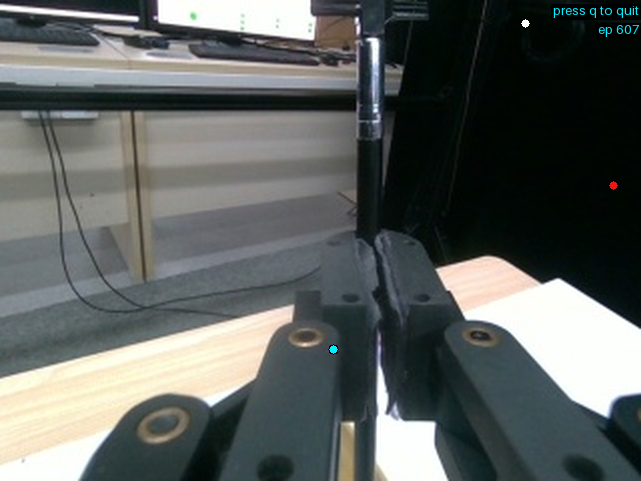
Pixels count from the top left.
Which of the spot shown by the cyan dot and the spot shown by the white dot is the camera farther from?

The spot shown by the white dot

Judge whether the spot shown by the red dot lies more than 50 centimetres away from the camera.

Yes

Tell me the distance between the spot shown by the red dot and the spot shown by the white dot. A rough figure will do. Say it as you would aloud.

Fifty centimetres

